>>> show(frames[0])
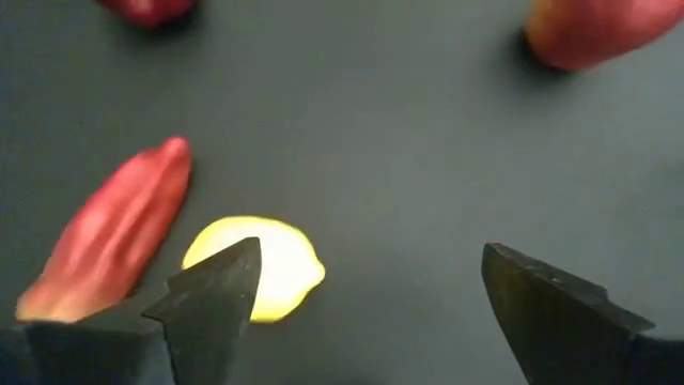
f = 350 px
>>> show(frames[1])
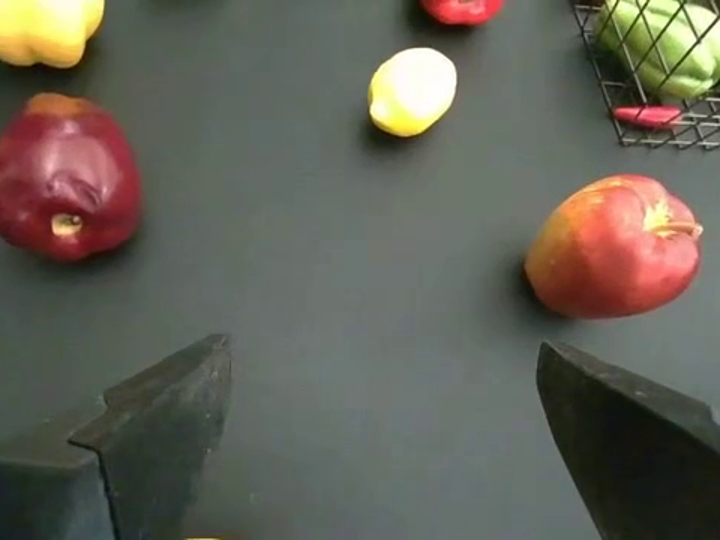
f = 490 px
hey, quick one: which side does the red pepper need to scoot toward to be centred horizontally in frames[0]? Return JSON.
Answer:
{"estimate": "right"}
